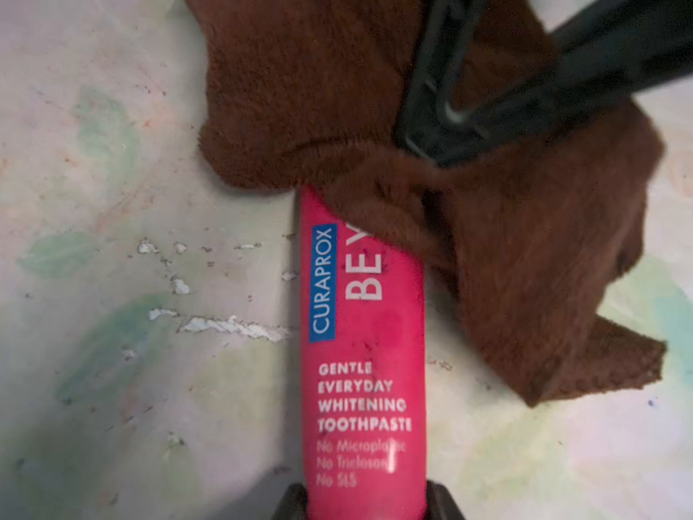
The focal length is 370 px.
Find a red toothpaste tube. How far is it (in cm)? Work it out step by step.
Location: (361, 279)
Endpoints: (302, 387), (424, 385)
Apparent size = sqrt((424 - 302)^2 + (387 - 385)^2) = 122 px
Real size ≈ 3.0 cm
Depth = focal length * real size / apparent size = 370 * 3.0 / 122 = 9.1 cm
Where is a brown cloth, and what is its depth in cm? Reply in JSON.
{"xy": [306, 5], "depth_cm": 8.7}
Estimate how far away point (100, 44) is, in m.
0.123
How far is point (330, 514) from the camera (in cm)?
7.8
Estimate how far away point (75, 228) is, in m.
0.107
